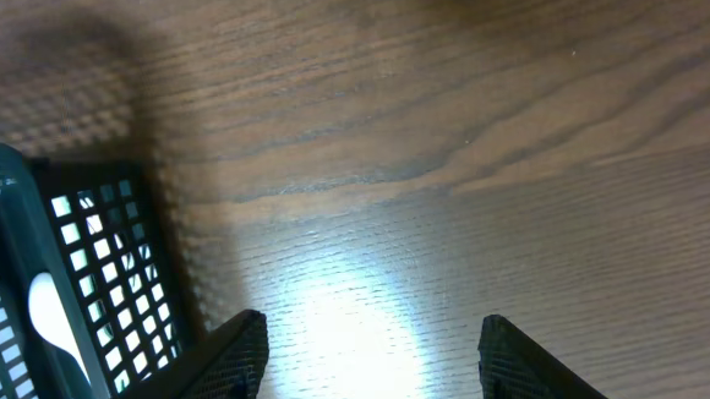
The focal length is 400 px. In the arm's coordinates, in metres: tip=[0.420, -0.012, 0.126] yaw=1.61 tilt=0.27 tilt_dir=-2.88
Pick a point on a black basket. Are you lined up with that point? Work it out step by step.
Black basket: pixel (71, 223)
Spot straight below the gripper: (386, 218)
Offset right in the picture ≈ -0.134 m
Offset up in the picture ≈ 0.010 m
Picture right, in the arm's axes = (cos(yaw), sin(yaw)) = (cos(1.61), sin(1.61)) = (-0.039, 0.999)
Picture up, in the arm's axes = (-sin(yaw), cos(yaw)) = (-0.999, -0.039)
Move = offset right × picture right + offset up × picture up = -0.134 × (-0.039, 0.999) + 0.010 × (-0.999, -0.039) = (-0.005, -0.134) m
Goal = tip + move = (0.420, -0.012) + (-0.005, -0.134) = (0.415, -0.146) m
Length of the move = √((-0.005)² + (-0.134)²) = 0.134 m
Lined up (within 0.02 m)? 0.134 ≥ 0.02, so no
